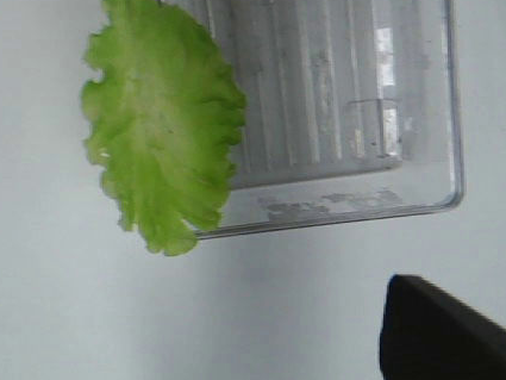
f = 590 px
What is the depth gap between the gripper fingertips and the lettuce leaf located at (x=164, y=132), along the approach direction only?

Approx. 14.7cm.

